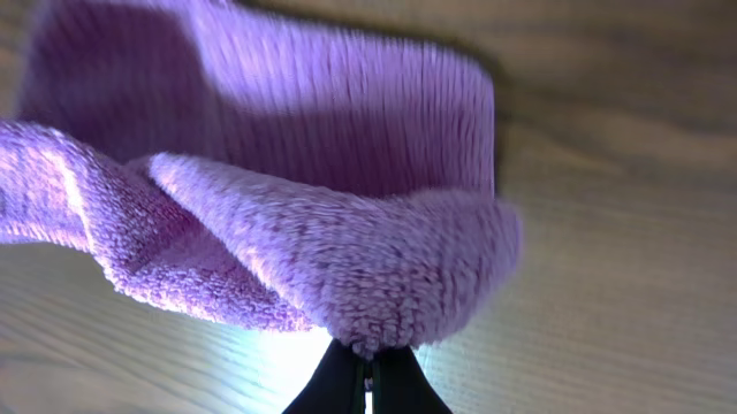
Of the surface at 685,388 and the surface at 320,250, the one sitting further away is the surface at 685,388.
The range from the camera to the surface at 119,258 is 0.131 m.
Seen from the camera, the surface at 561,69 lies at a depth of 0.156 m.
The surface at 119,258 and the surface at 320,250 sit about 0.084 m from each other.
